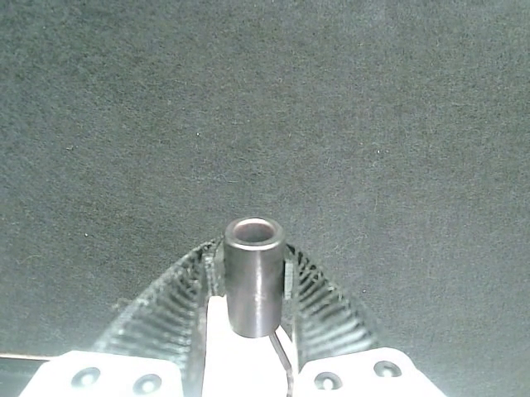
Q: how far away is the held sleeve from the camera in this shot
[centimetres] Tell me briefly.
A: In this image, the depth of the held sleeve is roughly 12.0 cm.
Q: Could you tell me the width of the held sleeve in centimetres? Tell me briefly.
A: A gripper closing on the held sleeve needs an opening of about 1.9 cm.
Q: Let me know the length of the held sleeve. [centimetres] Tell me briefly.
A: The true length of the held sleeve, not its pixel size, is 4.1 cm.
